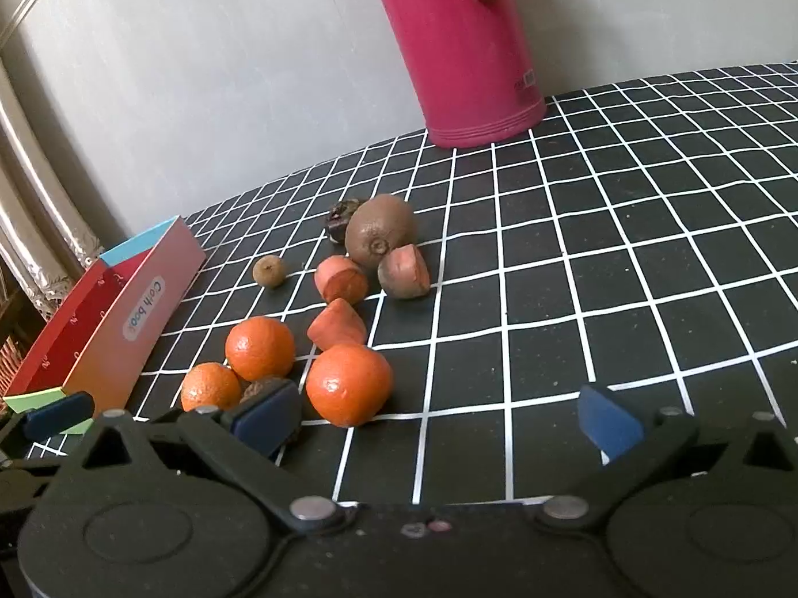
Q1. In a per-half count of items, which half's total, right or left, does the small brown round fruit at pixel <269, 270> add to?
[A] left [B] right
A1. A

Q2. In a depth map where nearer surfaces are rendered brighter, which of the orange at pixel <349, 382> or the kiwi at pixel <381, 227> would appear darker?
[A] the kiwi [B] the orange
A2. A

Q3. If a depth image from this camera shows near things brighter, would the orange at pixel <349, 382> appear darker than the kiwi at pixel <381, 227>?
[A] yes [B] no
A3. B

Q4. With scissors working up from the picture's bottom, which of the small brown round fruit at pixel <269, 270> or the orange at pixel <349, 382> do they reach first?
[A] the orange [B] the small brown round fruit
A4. A

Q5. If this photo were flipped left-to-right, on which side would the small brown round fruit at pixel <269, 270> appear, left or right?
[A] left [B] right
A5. B

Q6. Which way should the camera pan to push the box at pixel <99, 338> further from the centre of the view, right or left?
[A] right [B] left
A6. A

